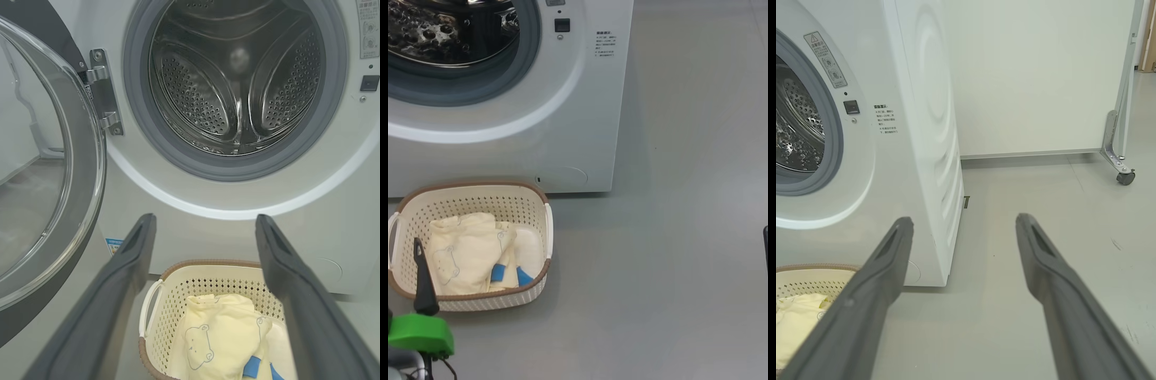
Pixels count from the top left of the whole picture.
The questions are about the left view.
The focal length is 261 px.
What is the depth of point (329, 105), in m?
0.370
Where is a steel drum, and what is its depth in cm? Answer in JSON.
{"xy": [237, 89], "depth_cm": 42.3}
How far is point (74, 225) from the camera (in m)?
0.308
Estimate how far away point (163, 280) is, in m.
0.491
